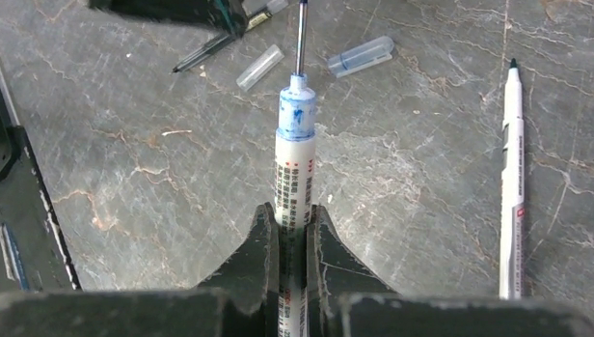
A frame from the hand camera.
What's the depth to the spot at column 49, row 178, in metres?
0.430 meters
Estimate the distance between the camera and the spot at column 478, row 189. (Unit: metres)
0.222 meters
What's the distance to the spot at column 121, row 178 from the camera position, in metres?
0.371 meters
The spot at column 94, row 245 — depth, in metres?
0.370 meters
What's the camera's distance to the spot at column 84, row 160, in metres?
0.406 meters
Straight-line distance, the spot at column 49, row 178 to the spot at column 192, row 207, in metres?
0.207 meters
